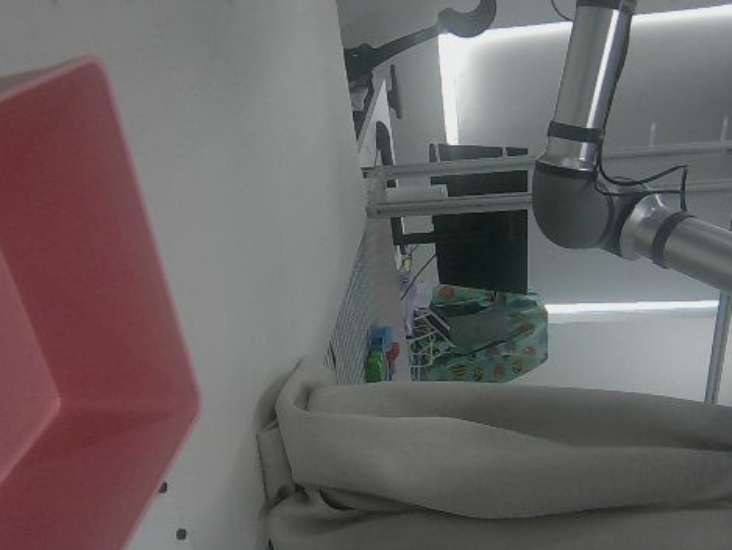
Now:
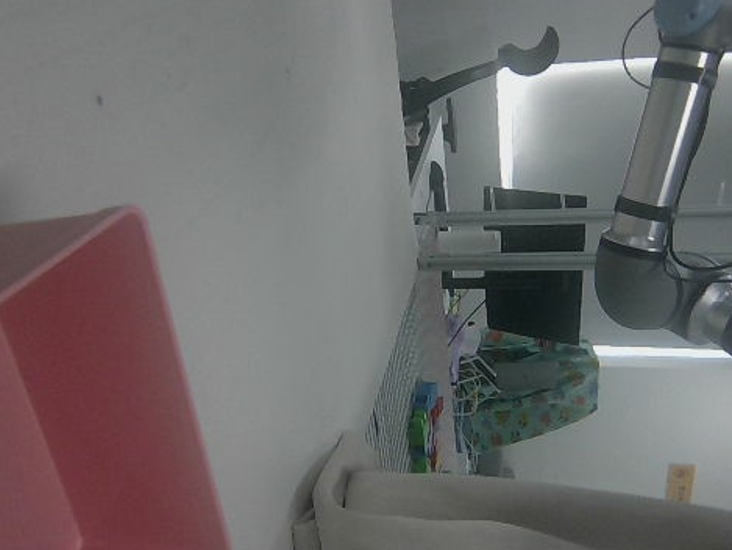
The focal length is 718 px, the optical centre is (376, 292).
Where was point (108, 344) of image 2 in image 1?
[77, 197]
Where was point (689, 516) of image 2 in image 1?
[622, 402]
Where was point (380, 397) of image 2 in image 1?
[336, 333]
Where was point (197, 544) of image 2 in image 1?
[169, 392]
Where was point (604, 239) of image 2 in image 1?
[539, 163]
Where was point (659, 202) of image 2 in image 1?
[588, 124]
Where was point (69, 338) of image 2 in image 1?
[40, 193]
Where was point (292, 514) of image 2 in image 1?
[256, 423]
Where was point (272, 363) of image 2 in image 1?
[229, 277]
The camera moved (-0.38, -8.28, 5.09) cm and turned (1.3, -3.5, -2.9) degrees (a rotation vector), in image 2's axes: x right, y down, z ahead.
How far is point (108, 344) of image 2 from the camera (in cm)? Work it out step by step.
In image 1: (77, 197)
Lens distortion: small
Without the rotation = (77, 197) rotated by (-1.3, 3.5, 2.9) degrees = (133, 202)
Disparity in y = 202 − 344 = -142 px
Pixels from centre = 202 − 292 = -90 px
Depth = (focal length × move down − pixels from centre × move ahead) ÷ disparity = (718 × (-8.28) − (-90) × 5.09) ÷ (-142) = (-5945.04 − (-458.1)) ÷ (-142) = -5486.94 ÷ (-142) = 38.6 cm
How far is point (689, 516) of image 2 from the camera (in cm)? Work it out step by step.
In image 1: (622, 402)
Lens distortion: small
Without the rotation = (622, 402) rotated by (-1.3, 3.5, 2.9) degrees = (667, 435)
Disparity in y = 435 − 516 = -81 px
Pixels from centre = 435 − 292 = 143 px
Depth = (focal length × move down − pixels from centre × move ahead) ÷ disparity = (718 × (-8.28) − 143 × 5.09) ÷ (-81) = (-5945.04 − 727.87) ÷ (-81) = -6672.91 ÷ (-81) = 82.4 cm
